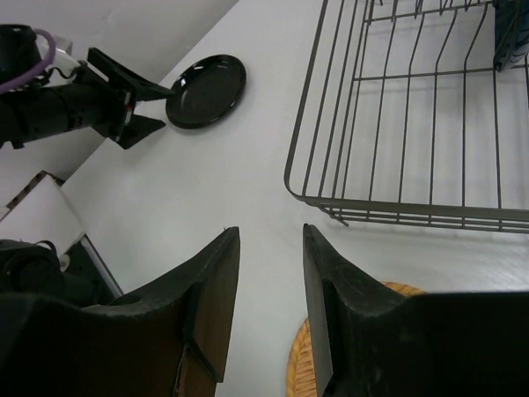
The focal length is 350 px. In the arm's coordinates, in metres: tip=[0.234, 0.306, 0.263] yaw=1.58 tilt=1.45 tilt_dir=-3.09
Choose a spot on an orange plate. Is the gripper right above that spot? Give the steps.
Orange plate: at (297, 366)
Going straight down, the gripper lands at: (367, 329)
Error right in the picture ≈ -0.066 m
Error up in the picture ≈ -0.031 m
Picture right, in the arm's axes = (cos(yaw), sin(yaw)) = (cos(1.58), sin(1.58)) = (-0.009, 1.000)
Picture up, in the arm's axes = (-sin(yaw), cos(yaw)) = (-1.000, -0.009)
Move = error right · picture right + error up · picture up = -0.066 · (-0.009, 1.000) + (-0.031) · (-1.000, -0.009) = (0.032, -0.066) m
Target = tip + move = (0.234, 0.306) + (0.032, -0.066) = (0.266, 0.240) m
Distance to move = √(0.032² + (-0.066)²) = 0.073 m
Lined up (within 0.02 m)? 0.073 ≥ 0.02, so no
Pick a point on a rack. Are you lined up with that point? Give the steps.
Rack: at (422, 106)
Going straight down, the gripper lands at: (367, 329)
Error right in the picture ≈ 0.103 m
Error up in the picture ≈ 0.240 m
Picture right, in the arm's axes = (cos(yaw), sin(yaw)) = (cos(1.58), sin(1.58)) = (-0.009, 1.000)
Picture up, in the arm's axes = (-sin(yaw), cos(yaw)) = (-1.000, -0.009)
Move = error right · picture right + error up · picture up = 0.103 · (-0.009, 1.000) + 0.240 · (-1.000, -0.009) = (-0.241, 0.101) m
Target = tip + move = (0.234, 0.306) + (-0.241, 0.101) = (-0.007, 0.407) m
Distance to move = √((-0.241)² + 0.101²) = 0.261 m
Lined up (within 0.02 m)? 0.261 ≥ 0.02, so no
